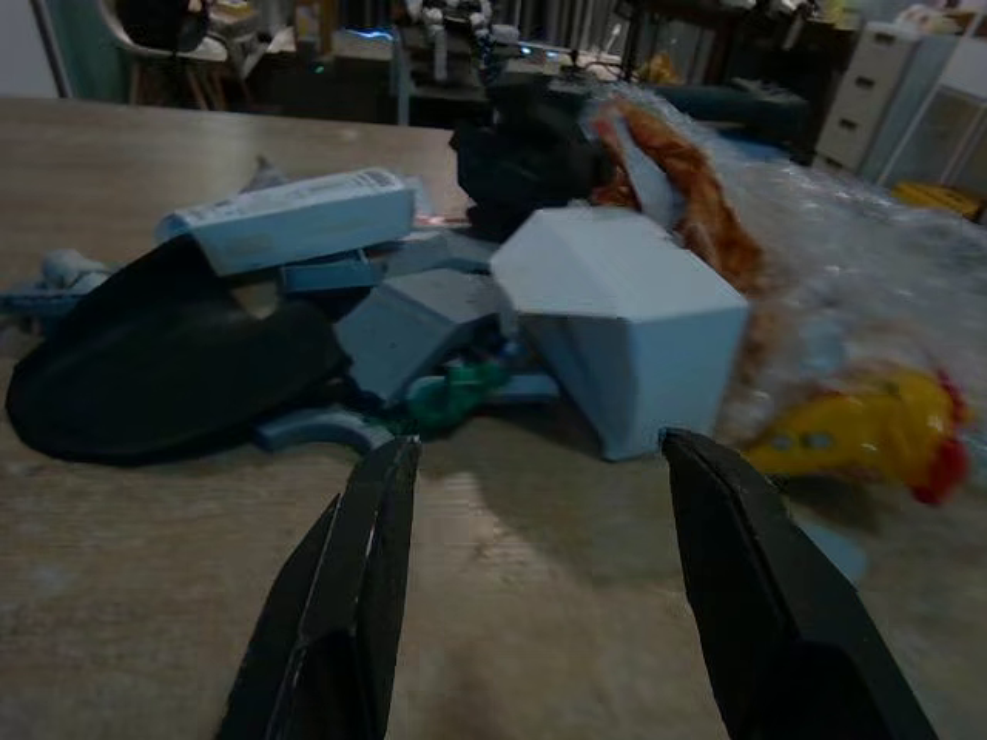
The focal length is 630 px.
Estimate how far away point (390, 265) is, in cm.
31.9
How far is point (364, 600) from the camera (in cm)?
7.1
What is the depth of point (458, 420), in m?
0.233
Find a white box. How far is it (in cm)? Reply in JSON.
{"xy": [633, 319], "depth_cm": 19.5}
